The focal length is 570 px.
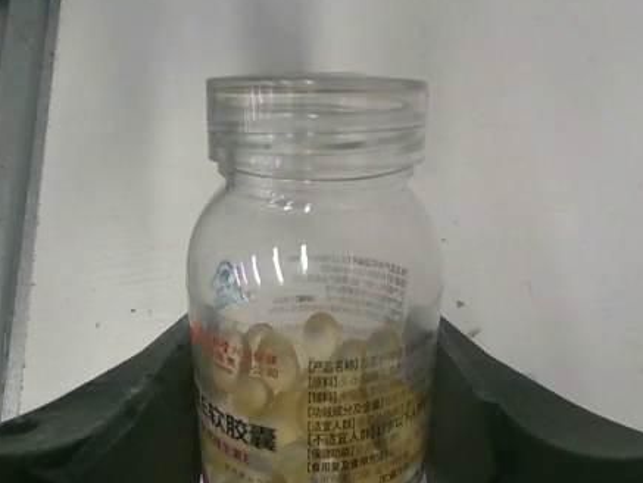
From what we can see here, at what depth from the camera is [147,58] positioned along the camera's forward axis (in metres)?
0.363

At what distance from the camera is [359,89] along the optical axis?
87 mm

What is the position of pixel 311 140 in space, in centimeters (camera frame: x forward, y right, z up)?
(8.9, -0.2, 1.5)

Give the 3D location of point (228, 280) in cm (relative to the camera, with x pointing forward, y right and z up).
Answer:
(9.8, -1.6, -0.7)

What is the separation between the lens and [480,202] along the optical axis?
30.8 centimetres

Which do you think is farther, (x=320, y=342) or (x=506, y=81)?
(x=506, y=81)

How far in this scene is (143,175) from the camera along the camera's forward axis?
333 mm

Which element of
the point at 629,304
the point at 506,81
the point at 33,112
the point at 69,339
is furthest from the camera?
the point at 33,112

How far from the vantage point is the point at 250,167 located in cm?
9.3

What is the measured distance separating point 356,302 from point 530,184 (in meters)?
0.241

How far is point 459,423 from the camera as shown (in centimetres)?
10.0

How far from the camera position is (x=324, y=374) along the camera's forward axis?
97mm

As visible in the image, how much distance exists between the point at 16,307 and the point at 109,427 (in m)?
0.277

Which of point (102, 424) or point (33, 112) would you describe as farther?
point (33, 112)

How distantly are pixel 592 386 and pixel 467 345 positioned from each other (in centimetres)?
18.9

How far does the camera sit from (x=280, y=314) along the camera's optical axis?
96 mm

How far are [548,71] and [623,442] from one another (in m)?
0.309

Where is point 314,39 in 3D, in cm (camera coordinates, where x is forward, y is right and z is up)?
(35.7, -0.4, 12.5)

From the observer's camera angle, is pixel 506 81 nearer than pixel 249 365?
No

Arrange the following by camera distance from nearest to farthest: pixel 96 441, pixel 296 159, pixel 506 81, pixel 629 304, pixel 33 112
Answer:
pixel 96 441, pixel 296 159, pixel 629 304, pixel 506 81, pixel 33 112

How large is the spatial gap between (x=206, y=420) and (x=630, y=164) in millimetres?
284

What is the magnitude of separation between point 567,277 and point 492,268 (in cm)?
3.7

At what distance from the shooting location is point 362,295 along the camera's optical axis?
0.096 metres
